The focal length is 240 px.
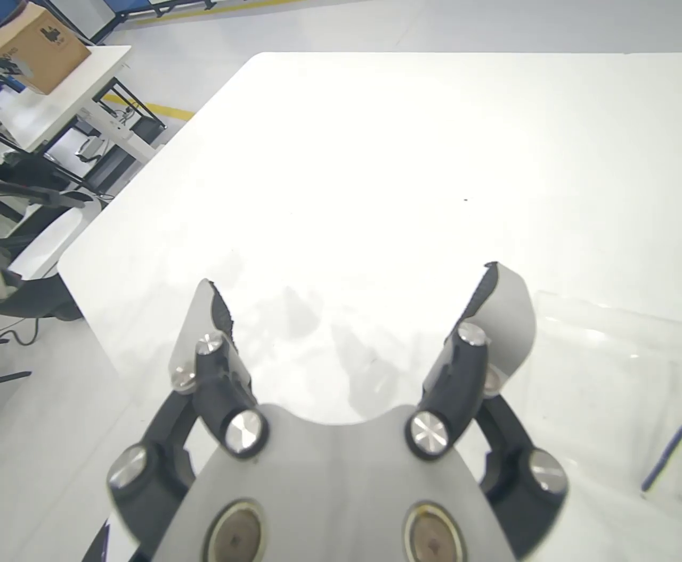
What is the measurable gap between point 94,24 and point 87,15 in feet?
0.30

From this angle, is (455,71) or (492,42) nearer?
(455,71)

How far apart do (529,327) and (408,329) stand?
140mm

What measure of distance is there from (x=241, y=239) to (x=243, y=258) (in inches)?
1.19

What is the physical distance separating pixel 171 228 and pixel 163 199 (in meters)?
0.07

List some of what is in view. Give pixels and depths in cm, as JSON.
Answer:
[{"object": "bench", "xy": [373, 160], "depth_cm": 29.8}]

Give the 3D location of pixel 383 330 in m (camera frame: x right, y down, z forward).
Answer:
(0.024, 0.062, 0.219)

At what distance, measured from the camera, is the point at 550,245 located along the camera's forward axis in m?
0.20

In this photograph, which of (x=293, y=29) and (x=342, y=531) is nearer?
(x=342, y=531)

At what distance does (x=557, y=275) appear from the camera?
193mm

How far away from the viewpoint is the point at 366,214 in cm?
27.2

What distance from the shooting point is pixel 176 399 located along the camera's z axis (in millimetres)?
78

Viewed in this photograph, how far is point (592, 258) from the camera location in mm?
191

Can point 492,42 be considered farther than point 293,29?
No

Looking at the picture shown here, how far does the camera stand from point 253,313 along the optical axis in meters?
0.27

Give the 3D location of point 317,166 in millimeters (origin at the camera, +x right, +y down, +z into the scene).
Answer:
(-54, -132, 323)

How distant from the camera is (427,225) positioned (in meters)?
0.24

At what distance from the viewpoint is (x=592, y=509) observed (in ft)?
0.45
